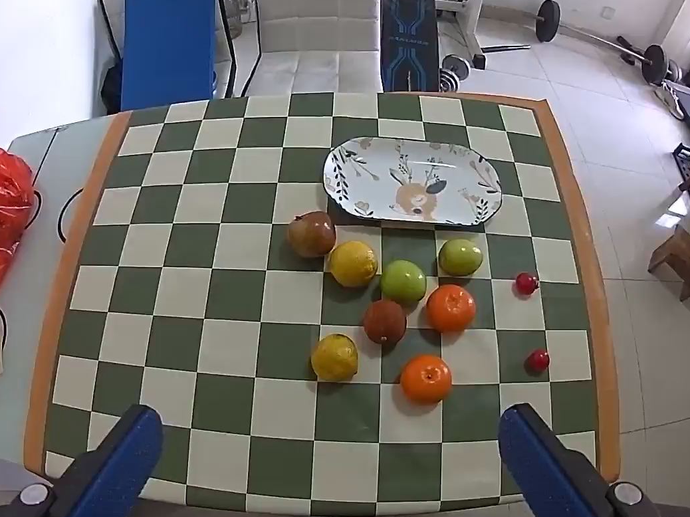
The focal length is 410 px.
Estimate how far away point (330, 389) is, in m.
0.49
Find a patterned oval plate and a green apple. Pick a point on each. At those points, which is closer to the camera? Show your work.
Patterned oval plate: pixel (375, 176), depth ≈ 60.8 cm
Green apple: pixel (401, 278), depth ≈ 49.9 cm
Compare the depths: 49.9 < 60.8
Answer: green apple
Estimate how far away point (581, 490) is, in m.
0.07
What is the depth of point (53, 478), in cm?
44.1
